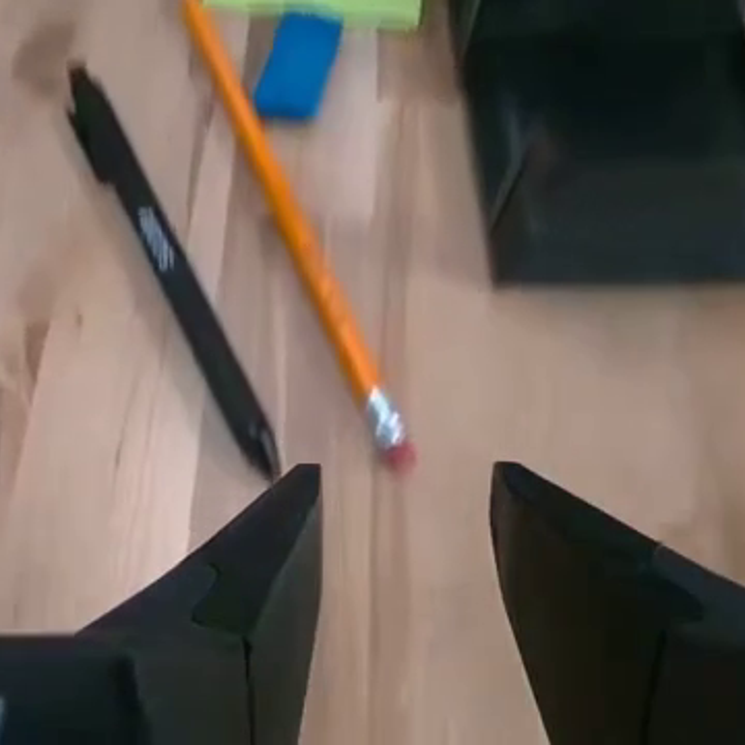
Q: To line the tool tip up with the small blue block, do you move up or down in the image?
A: up
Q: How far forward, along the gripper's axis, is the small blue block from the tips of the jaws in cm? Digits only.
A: 13.3
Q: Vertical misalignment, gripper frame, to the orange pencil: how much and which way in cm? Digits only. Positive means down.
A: -3.0
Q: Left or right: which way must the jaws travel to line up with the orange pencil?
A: left
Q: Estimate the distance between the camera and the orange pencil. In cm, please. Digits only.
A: 19.2
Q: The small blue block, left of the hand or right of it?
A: left
